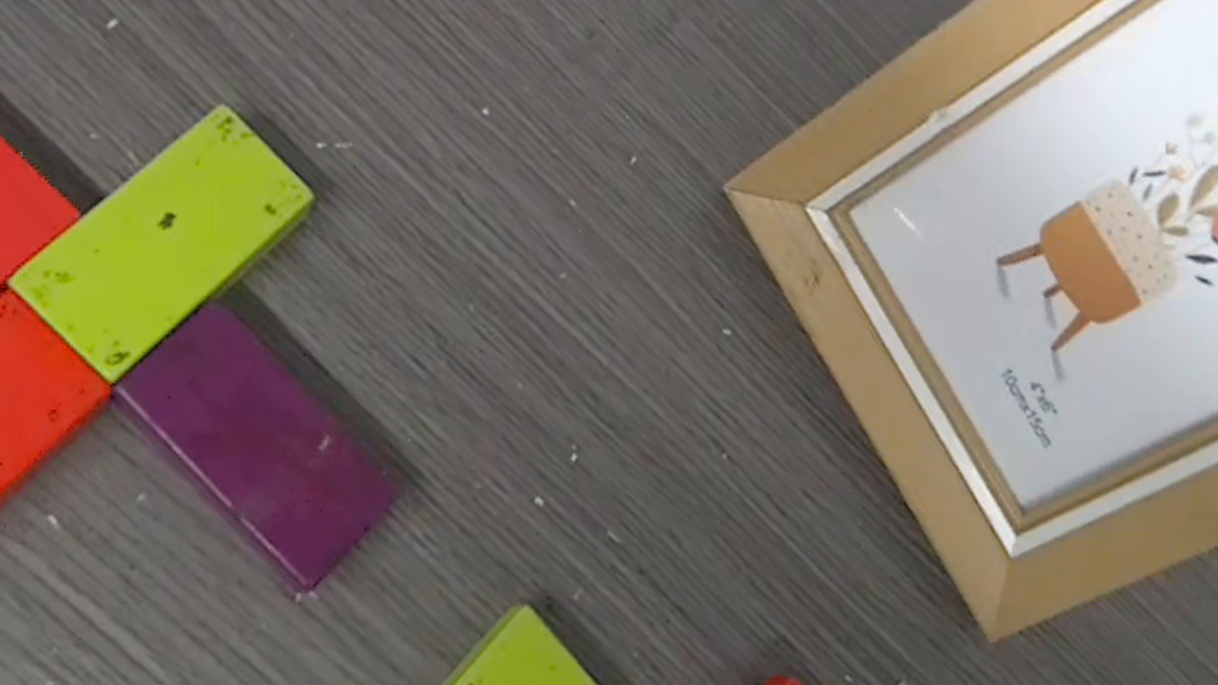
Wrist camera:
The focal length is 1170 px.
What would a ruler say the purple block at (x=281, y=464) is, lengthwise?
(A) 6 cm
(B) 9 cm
(A)
